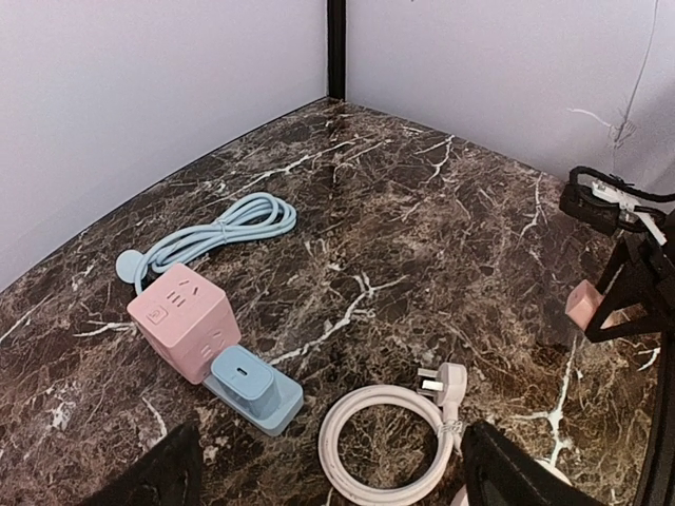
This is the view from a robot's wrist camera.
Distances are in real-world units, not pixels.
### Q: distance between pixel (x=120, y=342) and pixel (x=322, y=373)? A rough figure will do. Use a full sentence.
The Euclidean distance from pixel (x=120, y=342) to pixel (x=322, y=373) measures 20 centimeters.

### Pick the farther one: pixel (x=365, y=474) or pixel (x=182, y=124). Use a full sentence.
As for pixel (x=365, y=474) and pixel (x=182, y=124), the farther away is pixel (x=182, y=124).

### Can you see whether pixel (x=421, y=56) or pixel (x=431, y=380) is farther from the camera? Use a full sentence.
Between pixel (x=421, y=56) and pixel (x=431, y=380), the greater distance from the camera belongs to pixel (x=421, y=56).

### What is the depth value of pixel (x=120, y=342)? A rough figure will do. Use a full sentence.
In this image, the depth of pixel (x=120, y=342) is roughly 32 centimeters.

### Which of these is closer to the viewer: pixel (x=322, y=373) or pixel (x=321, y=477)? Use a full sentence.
Looking at pixel (x=322, y=373) and pixel (x=321, y=477), what sits nearer the lens is pixel (x=321, y=477).

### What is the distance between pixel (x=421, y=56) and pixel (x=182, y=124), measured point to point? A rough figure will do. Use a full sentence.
As the crow flies, pixel (x=421, y=56) to pixel (x=182, y=124) is 47 centimeters.

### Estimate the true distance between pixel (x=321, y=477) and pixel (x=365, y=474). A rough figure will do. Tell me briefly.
Straight-line distance, pixel (x=321, y=477) to pixel (x=365, y=474): 3 centimeters.

